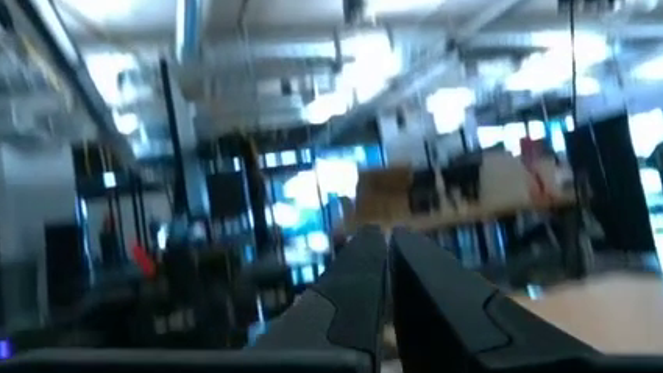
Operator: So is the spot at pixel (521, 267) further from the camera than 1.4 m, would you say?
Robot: Yep
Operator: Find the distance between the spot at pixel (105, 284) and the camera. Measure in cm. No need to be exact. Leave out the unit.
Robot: 111
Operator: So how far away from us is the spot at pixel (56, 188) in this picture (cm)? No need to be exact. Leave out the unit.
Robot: 487
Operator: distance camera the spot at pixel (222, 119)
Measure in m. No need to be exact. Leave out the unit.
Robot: 5.27
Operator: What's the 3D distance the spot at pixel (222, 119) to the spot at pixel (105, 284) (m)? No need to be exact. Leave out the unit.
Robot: 4.31
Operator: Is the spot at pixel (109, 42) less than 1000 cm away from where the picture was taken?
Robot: Yep
